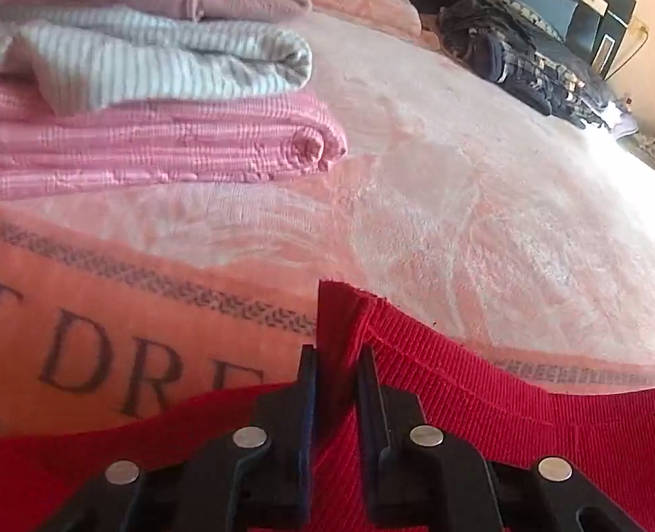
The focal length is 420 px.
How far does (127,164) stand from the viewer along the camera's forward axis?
0.238 m

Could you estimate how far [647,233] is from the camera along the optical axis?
577mm

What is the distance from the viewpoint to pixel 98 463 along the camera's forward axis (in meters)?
0.127

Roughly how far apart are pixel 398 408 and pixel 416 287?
196 mm

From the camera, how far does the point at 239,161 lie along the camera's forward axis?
0.911ft

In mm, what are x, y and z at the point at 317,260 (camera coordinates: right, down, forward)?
(-6, -3, 265)

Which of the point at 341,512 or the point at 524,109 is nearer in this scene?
the point at 341,512

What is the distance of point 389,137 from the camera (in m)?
0.437

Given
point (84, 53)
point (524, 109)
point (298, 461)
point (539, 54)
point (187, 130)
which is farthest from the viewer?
point (539, 54)

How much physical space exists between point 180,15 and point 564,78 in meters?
1.120

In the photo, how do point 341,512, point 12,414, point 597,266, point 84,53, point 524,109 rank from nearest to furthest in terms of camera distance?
point 341,512 < point 12,414 < point 84,53 < point 597,266 < point 524,109

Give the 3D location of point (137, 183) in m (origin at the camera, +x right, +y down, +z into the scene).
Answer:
(-0.127, -0.054, 0.254)

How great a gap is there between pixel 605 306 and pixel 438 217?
20.5 cm

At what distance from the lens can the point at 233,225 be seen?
26.1 centimetres

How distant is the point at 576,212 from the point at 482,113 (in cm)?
26.6

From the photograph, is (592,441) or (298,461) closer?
(298,461)

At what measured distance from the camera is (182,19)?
0.724 feet

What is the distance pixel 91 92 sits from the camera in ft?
0.537

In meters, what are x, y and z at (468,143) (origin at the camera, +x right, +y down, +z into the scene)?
(0.188, -0.163, 0.518)

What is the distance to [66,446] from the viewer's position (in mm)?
131

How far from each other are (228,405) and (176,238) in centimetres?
11.3

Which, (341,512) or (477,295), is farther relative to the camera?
(477,295)

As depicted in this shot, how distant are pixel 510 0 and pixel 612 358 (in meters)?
1.224
